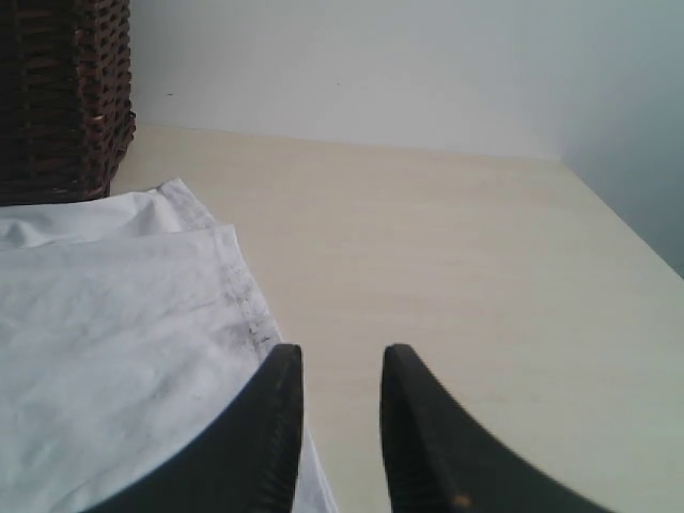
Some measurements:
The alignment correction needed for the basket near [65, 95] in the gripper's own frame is 21 cm to the left and 3 cm up.
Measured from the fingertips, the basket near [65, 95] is 39 cm away.
